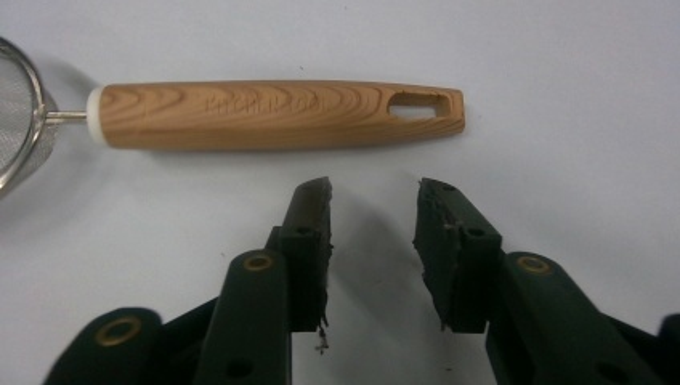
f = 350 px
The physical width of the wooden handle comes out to 2.2 centimetres.
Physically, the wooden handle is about 12.0 centimetres in length.
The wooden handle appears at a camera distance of 11.1 centimetres.
